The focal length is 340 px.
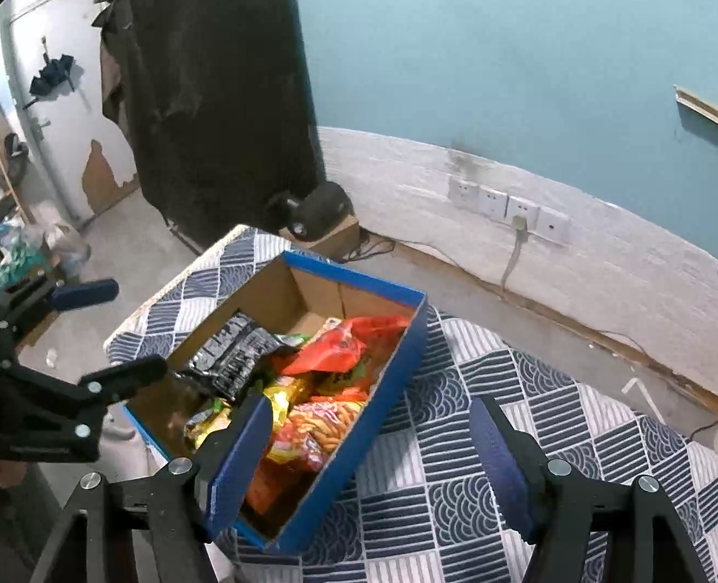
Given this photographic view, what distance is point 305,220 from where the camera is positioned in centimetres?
106.4

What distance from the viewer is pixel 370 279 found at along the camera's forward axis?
40.6 cm

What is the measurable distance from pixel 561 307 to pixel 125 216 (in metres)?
2.581

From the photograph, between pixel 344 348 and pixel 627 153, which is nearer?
pixel 344 348

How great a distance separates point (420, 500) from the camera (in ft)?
0.966

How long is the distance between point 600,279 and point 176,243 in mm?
1764

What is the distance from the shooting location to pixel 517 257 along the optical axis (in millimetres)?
874

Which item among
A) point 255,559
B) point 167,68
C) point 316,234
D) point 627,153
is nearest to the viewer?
point 255,559

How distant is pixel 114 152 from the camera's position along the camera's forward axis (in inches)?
78.55

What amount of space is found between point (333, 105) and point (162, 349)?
871mm

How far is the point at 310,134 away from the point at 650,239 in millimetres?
1071

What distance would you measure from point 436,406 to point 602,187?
2.060ft

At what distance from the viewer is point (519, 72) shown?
0.559 metres

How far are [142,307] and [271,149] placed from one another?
0.658 meters

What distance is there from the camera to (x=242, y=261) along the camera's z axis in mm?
634

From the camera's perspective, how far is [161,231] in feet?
5.413

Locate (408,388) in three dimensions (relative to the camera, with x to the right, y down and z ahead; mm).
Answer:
(63, 123, 411)

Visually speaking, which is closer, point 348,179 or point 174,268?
point 348,179

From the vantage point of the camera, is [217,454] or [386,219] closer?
[217,454]

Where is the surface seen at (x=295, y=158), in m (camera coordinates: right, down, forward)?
(-0.218, -0.456, 1.077)

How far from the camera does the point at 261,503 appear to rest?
253 mm

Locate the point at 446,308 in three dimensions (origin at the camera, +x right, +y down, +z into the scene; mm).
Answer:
(261, 50, 977)

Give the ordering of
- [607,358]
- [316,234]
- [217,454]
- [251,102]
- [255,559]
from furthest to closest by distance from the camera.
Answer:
[316,234], [251,102], [607,358], [255,559], [217,454]
